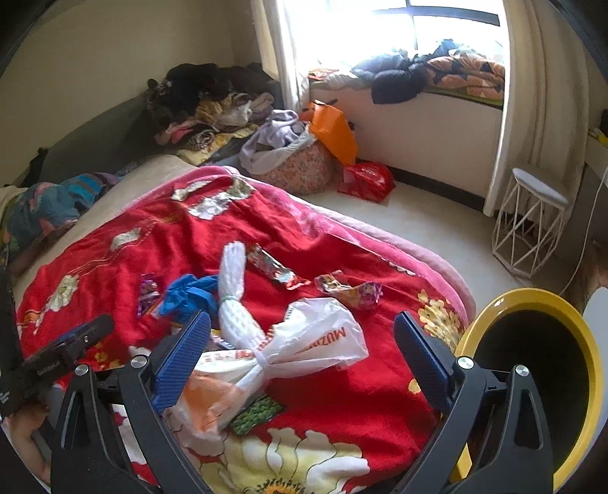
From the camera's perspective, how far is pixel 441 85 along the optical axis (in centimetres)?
85.2

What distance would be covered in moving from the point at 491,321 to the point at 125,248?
0.618 metres

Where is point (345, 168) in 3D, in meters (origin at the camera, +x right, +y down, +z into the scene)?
(0.274, -0.512, 1.403)

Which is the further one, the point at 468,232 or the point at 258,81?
the point at 258,81

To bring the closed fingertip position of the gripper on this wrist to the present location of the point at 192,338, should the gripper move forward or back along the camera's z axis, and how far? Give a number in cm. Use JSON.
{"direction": "back", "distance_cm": 3.9}

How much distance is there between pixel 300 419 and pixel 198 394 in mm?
88

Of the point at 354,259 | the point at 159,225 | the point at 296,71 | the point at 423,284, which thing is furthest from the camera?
the point at 296,71

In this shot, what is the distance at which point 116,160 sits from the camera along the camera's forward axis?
1378mm

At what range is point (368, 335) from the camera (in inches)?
8.54

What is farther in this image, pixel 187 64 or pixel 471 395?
pixel 187 64

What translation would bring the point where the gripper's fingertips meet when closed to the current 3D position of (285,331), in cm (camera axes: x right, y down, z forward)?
(-1.5, 2.9, 5.0)

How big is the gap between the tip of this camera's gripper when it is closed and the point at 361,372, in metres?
0.108

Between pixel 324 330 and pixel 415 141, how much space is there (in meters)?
1.438

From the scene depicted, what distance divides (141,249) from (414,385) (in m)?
0.501

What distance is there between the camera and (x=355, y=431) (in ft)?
0.485

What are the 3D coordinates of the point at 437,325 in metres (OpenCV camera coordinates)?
(0.147, 0.083, 0.213)

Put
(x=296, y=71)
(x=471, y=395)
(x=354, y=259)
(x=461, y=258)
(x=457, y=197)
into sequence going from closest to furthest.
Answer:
(x=471, y=395), (x=354, y=259), (x=461, y=258), (x=457, y=197), (x=296, y=71)

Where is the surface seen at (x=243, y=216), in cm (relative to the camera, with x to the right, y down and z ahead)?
(-10.6, -5.9, 40.8)

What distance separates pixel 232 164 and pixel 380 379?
1636 millimetres

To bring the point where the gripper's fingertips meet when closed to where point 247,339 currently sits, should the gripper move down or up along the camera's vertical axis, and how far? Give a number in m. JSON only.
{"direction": "down", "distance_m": 0.045}

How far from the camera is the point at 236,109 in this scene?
1.399m

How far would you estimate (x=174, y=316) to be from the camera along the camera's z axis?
0.759 feet

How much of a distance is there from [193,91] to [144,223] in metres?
1.351

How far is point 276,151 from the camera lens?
4.281 feet

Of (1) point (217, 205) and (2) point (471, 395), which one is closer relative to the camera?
(2) point (471, 395)

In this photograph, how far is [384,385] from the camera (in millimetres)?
172

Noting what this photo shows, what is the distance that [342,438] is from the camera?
0.144 meters
